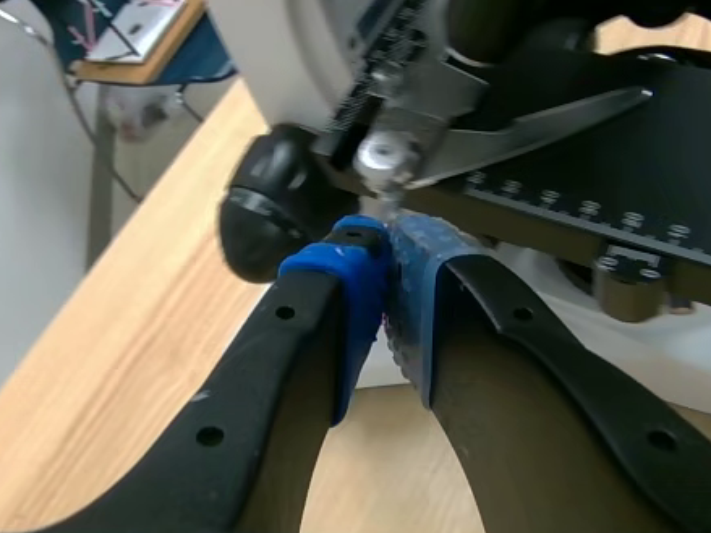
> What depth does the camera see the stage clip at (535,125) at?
about 17cm
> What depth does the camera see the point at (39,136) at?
about 138cm
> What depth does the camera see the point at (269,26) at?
about 20cm
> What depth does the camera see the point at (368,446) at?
about 34cm
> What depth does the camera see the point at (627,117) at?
about 16cm
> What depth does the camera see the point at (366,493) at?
about 33cm
